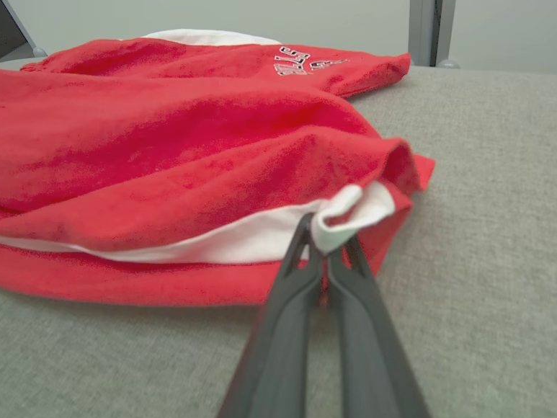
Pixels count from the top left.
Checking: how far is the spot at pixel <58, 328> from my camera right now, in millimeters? 153
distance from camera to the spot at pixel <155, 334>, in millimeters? 141
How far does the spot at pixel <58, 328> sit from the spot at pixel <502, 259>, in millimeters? 179
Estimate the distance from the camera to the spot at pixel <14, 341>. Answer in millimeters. 154
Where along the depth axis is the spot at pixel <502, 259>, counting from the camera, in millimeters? 130
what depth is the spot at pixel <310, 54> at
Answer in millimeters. 296
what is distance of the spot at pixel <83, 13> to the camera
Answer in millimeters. 836
